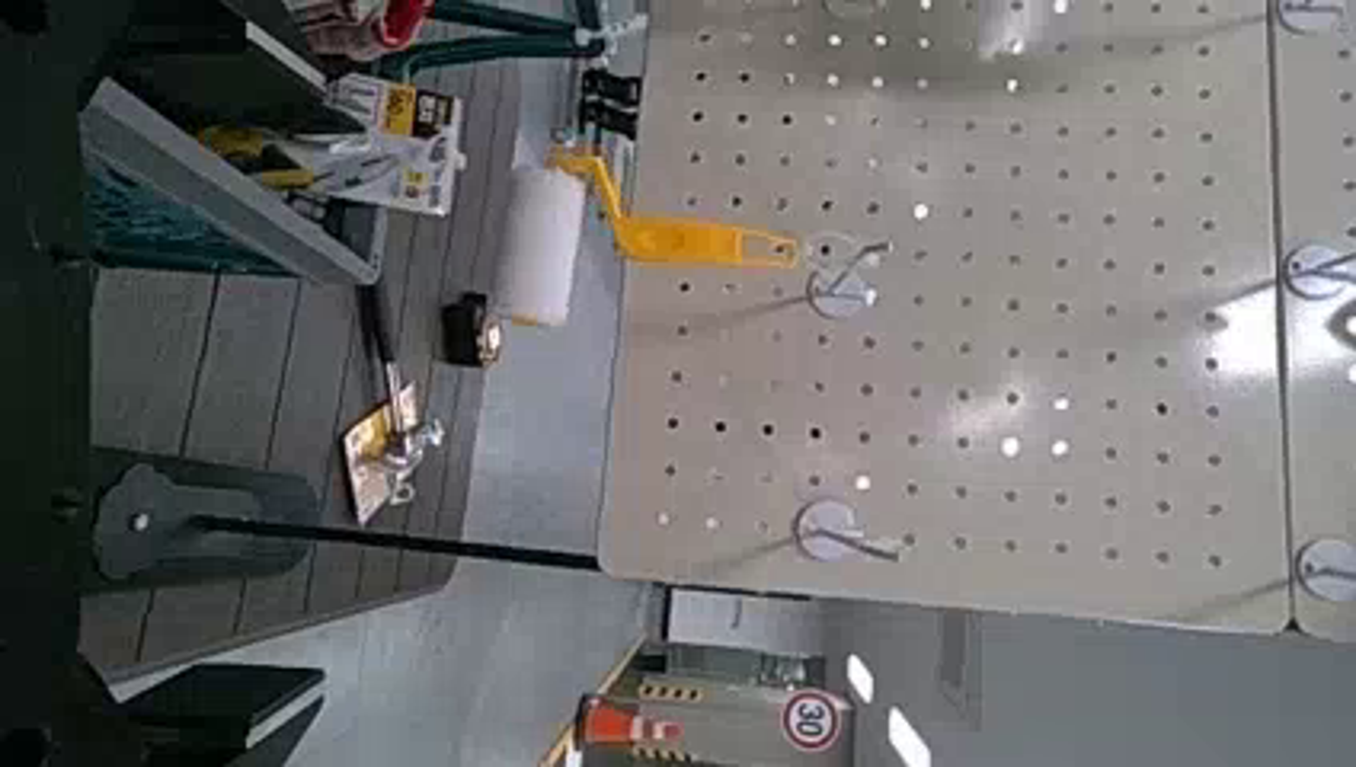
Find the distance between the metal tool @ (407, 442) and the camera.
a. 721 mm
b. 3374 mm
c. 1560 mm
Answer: a
